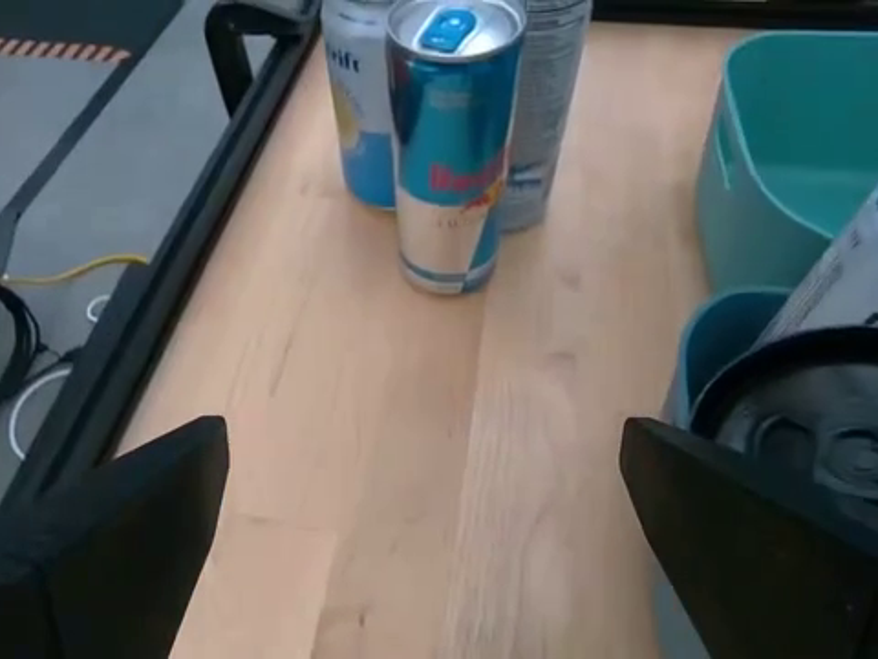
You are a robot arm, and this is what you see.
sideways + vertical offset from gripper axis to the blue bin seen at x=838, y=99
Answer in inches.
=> 9.1 inches to the right, 2.6 inches up.
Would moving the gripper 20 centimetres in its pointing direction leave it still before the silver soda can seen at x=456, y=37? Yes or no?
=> No.
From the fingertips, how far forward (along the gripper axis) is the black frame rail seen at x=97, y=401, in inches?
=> Around 5.8 inches.
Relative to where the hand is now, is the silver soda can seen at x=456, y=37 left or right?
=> Right.
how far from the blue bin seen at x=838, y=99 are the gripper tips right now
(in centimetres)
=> Around 34.2 centimetres.
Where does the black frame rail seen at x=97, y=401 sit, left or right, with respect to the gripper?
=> Left.
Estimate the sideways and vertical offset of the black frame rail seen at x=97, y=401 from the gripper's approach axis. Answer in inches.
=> 5.6 inches to the left, 2.6 inches down.
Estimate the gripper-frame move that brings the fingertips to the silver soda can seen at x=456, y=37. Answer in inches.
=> 0.6 inches to the right, 3.3 inches up, 5.6 inches forward.
